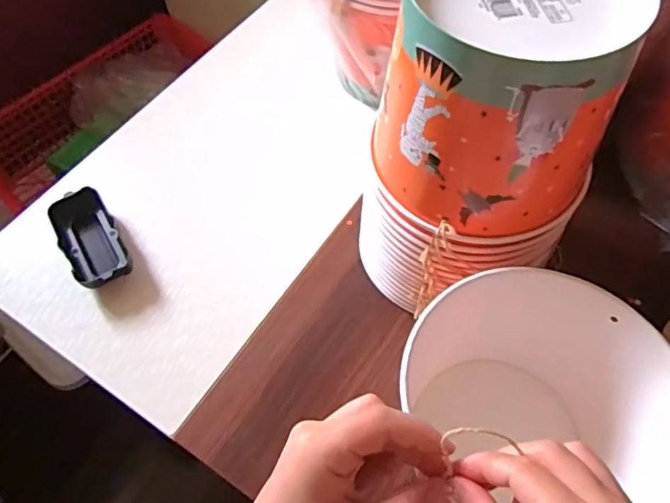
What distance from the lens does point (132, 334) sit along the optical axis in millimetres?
474

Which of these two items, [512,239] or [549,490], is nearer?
[549,490]

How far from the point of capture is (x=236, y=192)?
0.601 m

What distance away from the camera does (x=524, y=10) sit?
11.30 inches

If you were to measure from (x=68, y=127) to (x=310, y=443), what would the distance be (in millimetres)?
1034

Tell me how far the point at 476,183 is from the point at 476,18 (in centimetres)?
9.2

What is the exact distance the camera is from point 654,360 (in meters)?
0.326

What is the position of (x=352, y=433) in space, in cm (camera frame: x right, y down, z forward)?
(0.8, 8.6, 25.1)

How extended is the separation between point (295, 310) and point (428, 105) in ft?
0.806

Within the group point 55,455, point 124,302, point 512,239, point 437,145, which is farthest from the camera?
point 55,455

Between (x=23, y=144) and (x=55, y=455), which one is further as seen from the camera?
(x=55, y=455)

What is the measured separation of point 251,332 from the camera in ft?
1.547

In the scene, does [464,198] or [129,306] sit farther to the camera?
[129,306]

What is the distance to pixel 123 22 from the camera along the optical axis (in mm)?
1097

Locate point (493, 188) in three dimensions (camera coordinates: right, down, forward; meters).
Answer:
(0.096, -0.038, 0.320)

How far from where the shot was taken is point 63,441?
1284mm

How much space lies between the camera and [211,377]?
451 mm

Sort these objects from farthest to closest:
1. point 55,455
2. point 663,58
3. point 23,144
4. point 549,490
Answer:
point 55,455, point 23,144, point 663,58, point 549,490

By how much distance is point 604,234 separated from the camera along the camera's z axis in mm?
570

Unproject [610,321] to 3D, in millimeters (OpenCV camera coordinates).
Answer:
(179, 46, 344)

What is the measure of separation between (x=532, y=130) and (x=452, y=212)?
0.077 m

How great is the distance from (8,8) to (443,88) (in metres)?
0.956

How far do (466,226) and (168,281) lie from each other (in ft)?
0.956
